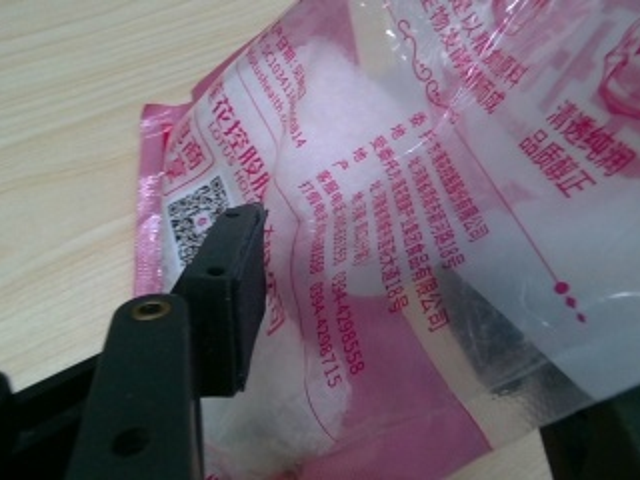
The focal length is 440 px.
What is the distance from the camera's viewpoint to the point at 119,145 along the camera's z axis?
182 mm

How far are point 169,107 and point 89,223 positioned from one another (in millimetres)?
61

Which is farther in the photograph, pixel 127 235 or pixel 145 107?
pixel 145 107

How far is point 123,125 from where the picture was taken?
0.617 feet

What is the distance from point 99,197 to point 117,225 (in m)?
0.016

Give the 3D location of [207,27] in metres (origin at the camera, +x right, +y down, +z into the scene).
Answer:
(-0.058, -0.110, 0.223)

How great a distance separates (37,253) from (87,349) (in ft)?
0.146

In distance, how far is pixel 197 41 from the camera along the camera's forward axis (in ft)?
0.712

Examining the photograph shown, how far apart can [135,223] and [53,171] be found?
0.047m

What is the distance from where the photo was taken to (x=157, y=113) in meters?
0.186

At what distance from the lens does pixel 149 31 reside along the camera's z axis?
0.222m

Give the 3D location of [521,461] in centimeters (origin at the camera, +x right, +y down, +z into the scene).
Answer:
(5.5, 6.1, 11.8)

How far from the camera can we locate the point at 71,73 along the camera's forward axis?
0.676ft

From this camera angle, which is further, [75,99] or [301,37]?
[75,99]

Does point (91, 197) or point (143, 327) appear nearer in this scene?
point (143, 327)

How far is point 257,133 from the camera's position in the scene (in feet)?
0.396

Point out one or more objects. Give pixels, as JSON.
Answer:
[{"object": "printed film", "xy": [421, 201]}]

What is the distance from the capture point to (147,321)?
2.74 inches
